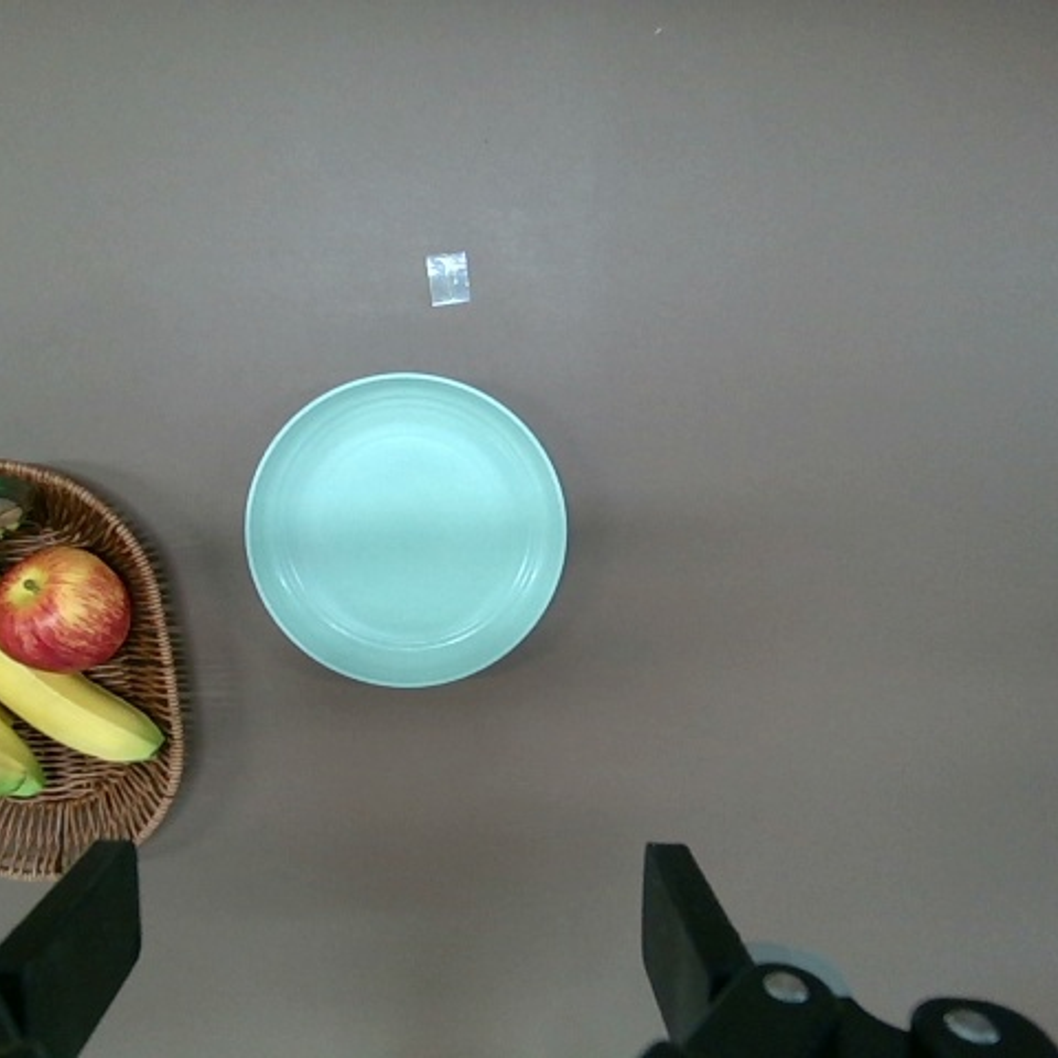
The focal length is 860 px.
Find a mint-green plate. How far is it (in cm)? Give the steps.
Location: (404, 512)
Edges: (245, 530), (565, 530)
Size in the image = 565 − 245 = 320 px
Physical size ≈ 19.8 cm
Depth = focal length × physical size / size in the image = 860 × 19.8 / 320 = 53.2 cm
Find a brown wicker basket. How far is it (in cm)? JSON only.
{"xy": [36, 836], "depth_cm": 57.1}
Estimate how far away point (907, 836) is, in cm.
59.4
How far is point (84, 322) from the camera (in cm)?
52.6
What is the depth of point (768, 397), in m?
0.536
